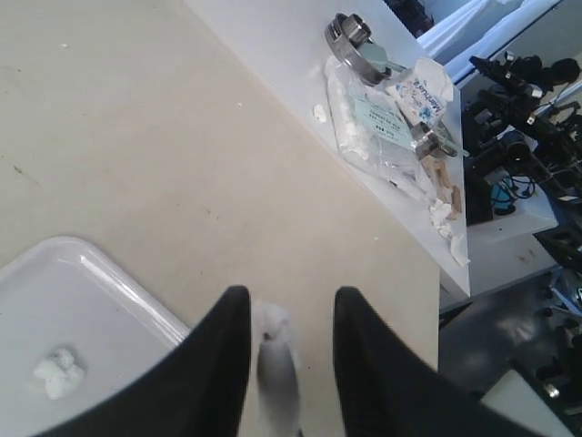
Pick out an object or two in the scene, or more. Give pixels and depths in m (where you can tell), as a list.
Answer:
- tray (110, 282): 0.361 m
- metal ring (356, 39)

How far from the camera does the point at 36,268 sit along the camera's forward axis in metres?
0.330

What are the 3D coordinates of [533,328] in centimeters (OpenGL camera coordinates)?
(176.2, -94.2, -327.6)

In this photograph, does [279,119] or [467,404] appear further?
[279,119]

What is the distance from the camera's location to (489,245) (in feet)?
5.108

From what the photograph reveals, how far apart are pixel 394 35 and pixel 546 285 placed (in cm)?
275.5

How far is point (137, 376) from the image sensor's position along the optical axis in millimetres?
335

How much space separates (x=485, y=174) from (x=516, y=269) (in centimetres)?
43.0

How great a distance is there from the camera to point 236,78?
2.329 feet

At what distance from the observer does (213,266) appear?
1.476ft

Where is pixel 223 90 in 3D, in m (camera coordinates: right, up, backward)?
(-0.098, 0.158, -0.660)

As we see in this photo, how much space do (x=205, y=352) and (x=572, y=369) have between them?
121.0cm

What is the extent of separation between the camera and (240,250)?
49.0cm

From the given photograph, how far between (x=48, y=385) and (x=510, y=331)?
3.199m

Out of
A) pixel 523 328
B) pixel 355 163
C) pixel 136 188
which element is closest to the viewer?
pixel 136 188

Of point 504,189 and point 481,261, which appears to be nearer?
point 504,189

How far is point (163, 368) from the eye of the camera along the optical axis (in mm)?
78

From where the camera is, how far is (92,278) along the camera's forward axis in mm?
355
